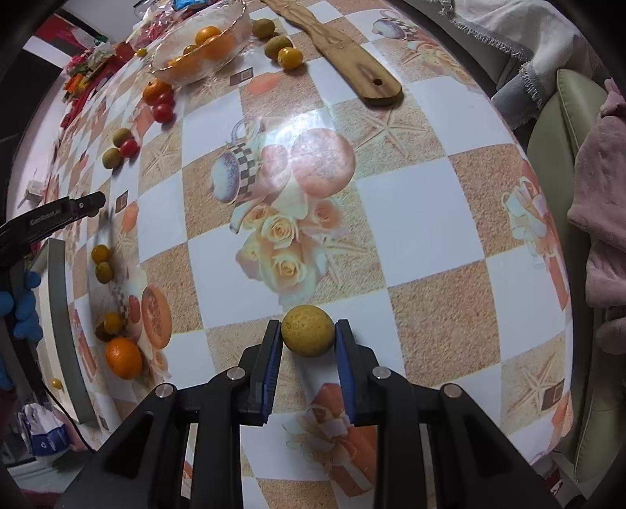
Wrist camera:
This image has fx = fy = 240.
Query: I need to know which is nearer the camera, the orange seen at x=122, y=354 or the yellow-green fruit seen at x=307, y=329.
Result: The yellow-green fruit
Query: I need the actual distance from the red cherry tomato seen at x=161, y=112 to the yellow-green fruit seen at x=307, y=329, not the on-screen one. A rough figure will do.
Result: 0.24 m
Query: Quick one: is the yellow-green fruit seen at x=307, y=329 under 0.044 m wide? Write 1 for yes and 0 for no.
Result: 1
